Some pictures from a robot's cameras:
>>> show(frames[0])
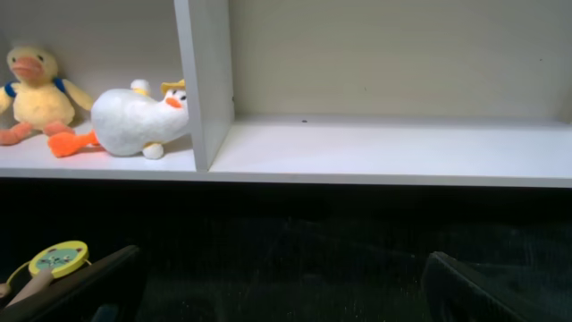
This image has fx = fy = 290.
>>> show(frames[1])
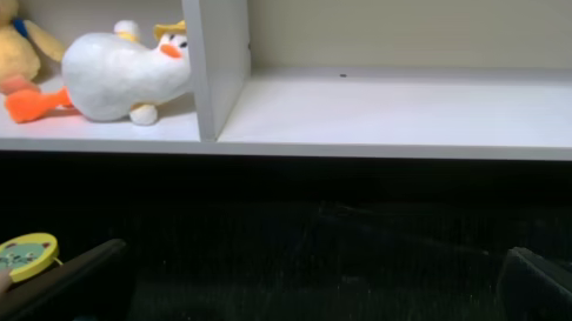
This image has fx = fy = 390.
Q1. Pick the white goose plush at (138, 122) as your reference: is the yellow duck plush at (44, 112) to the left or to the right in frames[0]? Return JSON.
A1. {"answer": "left"}

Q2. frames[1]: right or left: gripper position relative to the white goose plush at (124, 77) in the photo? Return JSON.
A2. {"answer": "right"}

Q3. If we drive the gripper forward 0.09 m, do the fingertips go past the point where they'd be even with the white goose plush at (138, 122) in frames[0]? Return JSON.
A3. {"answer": false}

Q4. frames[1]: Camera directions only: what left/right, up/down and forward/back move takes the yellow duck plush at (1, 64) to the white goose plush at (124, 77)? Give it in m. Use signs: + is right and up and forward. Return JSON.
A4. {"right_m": 0.152, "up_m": -0.022, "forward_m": -0.060}

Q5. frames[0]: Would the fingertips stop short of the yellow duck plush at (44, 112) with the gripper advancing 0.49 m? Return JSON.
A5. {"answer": false}

